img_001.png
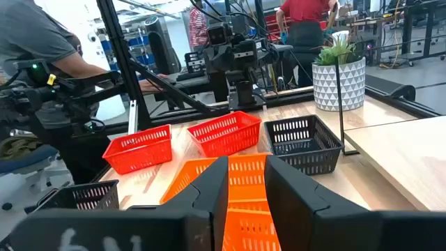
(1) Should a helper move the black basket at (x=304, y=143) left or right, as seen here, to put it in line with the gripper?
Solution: Left
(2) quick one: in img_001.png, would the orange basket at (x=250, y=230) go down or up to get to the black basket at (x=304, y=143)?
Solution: Up
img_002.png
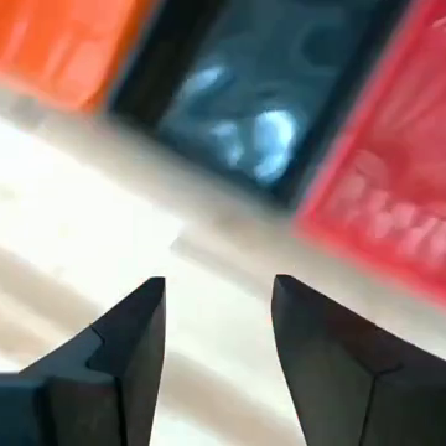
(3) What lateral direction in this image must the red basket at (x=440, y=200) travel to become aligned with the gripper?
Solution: Left
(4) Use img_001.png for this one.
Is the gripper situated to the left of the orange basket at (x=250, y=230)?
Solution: Yes
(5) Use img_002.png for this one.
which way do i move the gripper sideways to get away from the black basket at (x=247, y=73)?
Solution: Left
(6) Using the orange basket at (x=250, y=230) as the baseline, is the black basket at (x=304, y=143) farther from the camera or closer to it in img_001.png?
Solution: Farther
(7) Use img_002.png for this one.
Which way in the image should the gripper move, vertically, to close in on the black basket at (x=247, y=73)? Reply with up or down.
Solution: Up
